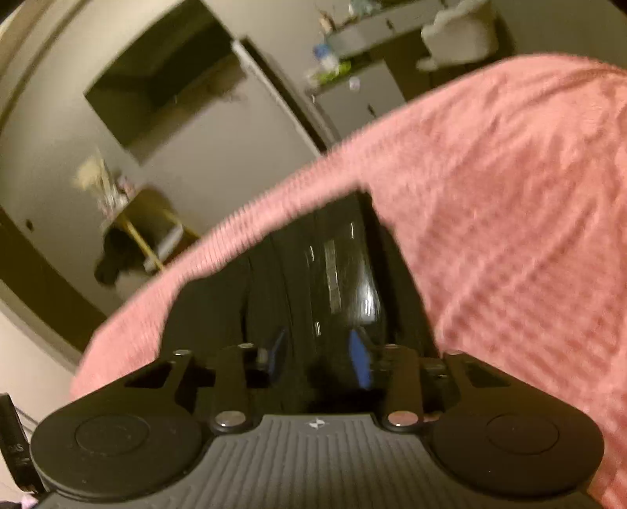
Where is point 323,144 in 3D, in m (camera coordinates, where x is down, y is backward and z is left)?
(-0.704, -1.627, -0.039)

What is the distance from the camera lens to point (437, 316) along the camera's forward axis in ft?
0.734

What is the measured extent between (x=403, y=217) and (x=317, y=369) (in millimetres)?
194

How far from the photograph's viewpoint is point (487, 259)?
0.223 meters

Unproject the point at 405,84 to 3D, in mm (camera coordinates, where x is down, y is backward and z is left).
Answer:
(-965, -1308, -478)

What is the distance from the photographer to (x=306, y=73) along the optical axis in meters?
1.484

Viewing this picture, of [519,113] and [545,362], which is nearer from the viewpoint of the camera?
[545,362]

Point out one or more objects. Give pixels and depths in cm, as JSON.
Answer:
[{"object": "blanket", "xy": [510, 196], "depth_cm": 23.9}, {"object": "pants", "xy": [314, 274], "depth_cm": 23.6}]

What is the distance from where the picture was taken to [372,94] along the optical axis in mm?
1287

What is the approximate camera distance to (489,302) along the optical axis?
0.662 feet

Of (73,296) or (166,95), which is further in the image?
(73,296)

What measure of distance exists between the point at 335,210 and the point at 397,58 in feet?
4.807

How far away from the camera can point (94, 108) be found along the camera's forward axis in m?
1.317

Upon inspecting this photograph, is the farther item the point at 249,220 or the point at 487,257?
the point at 249,220

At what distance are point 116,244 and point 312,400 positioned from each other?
7.097ft

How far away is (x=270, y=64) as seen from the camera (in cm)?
141.5

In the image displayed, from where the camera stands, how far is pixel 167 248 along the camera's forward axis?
1766 millimetres

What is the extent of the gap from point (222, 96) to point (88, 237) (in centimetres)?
158.9
